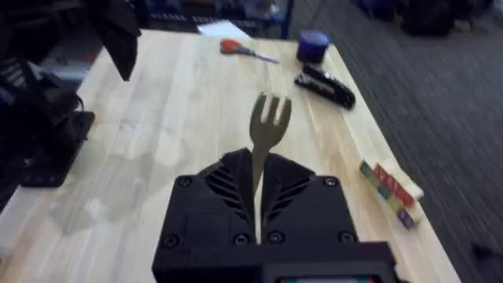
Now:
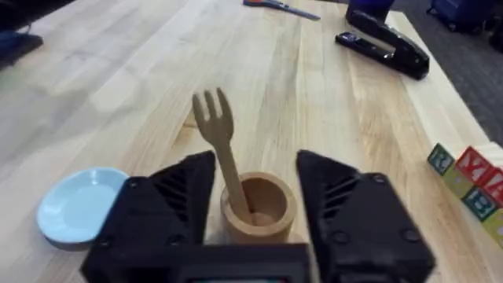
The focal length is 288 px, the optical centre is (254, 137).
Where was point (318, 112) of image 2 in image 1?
[296, 145]
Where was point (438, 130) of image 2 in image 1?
[365, 149]
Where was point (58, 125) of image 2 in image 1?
[147, 181]
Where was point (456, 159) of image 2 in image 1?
[373, 169]
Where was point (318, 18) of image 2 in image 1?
[279, 62]
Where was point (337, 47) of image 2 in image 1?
[297, 88]
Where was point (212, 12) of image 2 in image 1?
[202, 65]
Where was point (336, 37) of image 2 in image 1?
[295, 79]
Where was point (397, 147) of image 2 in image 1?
[343, 162]
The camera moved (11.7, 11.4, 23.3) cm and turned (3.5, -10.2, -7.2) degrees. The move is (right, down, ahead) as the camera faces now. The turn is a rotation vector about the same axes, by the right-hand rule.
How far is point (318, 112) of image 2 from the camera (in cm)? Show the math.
In image 1: (296, 145)
Lens distortion: small
Without the rotation = (296, 145) rotated by (-3.5, 10.2, 7.2) degrees = (348, 172)
Disparity in y = 172 - 112 = 60 px
Pixels from centre = 172 - 137 = 35 px
Depth = (focal length · move down - pixels from centre · move ahead) / disparity = (288 · 11.4 - 35 · 23.3) / 60 = (3283.2 - 815.5) / 60 = 2467.7 / 60 = 41.1 cm
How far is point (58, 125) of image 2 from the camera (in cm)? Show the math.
In image 1: (147, 181)
Lens distortion: small
Without the rotation = (147, 181) rotated by (-3.5, 10.2, 7.2) degrees = (196, 186)
Disparity in x = 196 - 58 = 138 px
Pixels from centre = 196 - 254 = -58 px
Depth = (focal length · move right - pixels from centre · move ahead) / disparity = (288 · 11.7 - (-58) · 23.3) / 138 = (3369.6 - (-1351.4)) / 138 = 4721 / 138 = 34.2 cm
